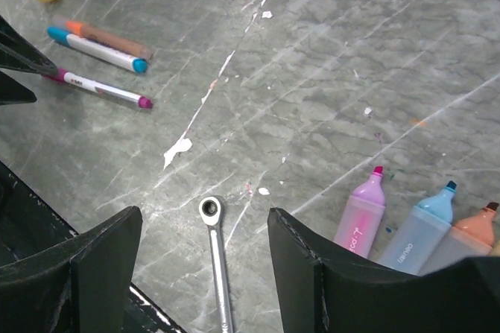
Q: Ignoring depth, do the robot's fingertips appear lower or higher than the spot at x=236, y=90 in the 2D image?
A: lower
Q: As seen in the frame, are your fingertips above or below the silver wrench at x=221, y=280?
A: above
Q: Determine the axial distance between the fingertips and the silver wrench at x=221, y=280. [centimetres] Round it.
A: 2
